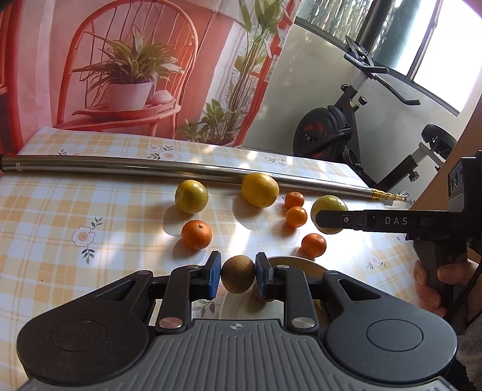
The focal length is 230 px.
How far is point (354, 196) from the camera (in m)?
0.535
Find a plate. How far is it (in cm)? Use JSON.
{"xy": [243, 306], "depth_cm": 22.9}
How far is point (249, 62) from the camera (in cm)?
79.4
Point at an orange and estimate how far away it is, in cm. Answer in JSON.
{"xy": [196, 234], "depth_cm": 26.1}
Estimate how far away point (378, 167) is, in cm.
121.5
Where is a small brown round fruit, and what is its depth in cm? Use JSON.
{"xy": [238, 272], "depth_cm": 13.3}
